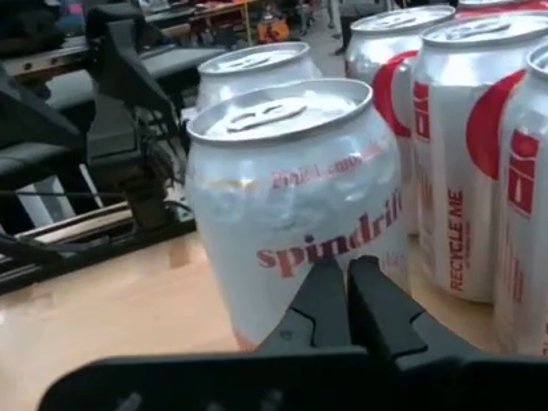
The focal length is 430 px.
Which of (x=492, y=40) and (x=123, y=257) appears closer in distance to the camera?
(x=492, y=40)

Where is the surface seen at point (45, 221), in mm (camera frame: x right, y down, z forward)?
(-890, 62, 1752)

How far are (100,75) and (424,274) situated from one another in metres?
0.29

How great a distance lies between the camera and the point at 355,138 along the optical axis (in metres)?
0.11

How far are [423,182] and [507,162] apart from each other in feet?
0.22

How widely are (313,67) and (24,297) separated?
0.53m

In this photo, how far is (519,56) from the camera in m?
0.14

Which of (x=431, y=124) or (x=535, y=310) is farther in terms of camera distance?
(x=431, y=124)

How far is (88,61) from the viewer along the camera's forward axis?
1.154 feet

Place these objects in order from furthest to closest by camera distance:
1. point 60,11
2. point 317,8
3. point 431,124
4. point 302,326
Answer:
point 317,8 > point 60,11 > point 431,124 > point 302,326

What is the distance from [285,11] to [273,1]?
20.0cm

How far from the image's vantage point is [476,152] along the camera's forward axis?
0.16 m

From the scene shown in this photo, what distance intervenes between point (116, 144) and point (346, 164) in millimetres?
517

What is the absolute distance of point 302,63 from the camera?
196mm

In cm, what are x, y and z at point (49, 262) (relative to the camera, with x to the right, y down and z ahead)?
(-29.4, 7.5, 58.9)

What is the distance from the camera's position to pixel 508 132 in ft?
0.39

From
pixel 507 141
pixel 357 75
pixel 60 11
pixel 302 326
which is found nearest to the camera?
pixel 302 326

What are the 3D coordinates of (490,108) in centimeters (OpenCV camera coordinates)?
(7.7, -3.4, 14.7)

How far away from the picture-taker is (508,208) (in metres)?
0.13

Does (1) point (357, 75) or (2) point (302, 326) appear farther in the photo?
(1) point (357, 75)

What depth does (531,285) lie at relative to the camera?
0.412 feet

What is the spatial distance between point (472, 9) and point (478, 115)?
10.5 centimetres

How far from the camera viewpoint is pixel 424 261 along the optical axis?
0.21m
